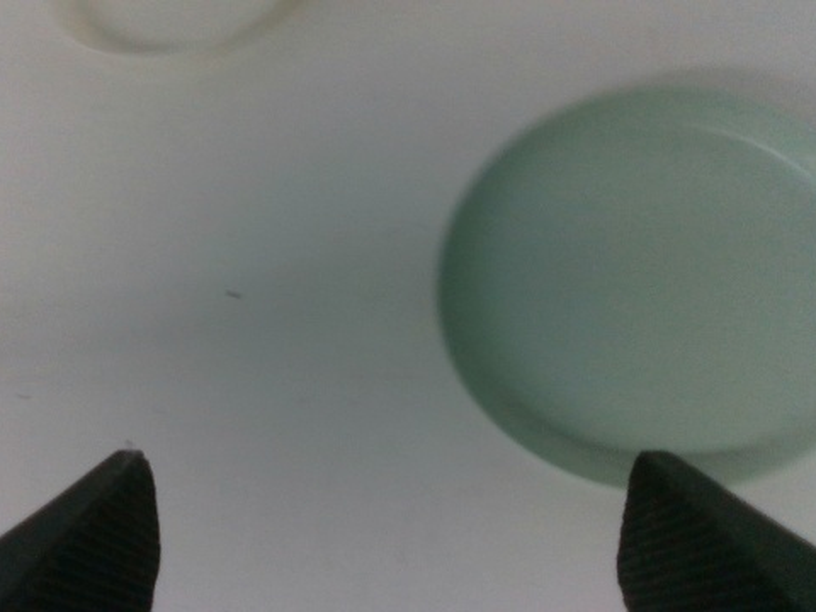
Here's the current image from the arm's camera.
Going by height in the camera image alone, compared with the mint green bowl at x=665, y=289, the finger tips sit lower.
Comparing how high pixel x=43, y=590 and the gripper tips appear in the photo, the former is lower.
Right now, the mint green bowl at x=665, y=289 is 10.2 in from the gripper tips.
